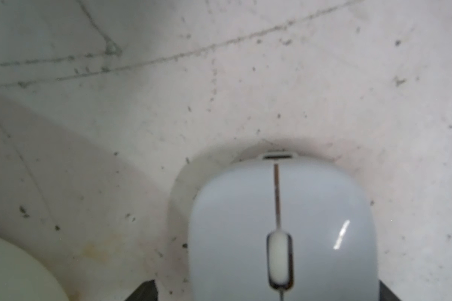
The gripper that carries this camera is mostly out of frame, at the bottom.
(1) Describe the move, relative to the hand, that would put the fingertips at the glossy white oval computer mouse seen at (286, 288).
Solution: 0.3 inches to the right, 1.0 inches up and 0.6 inches back, gripper frame.
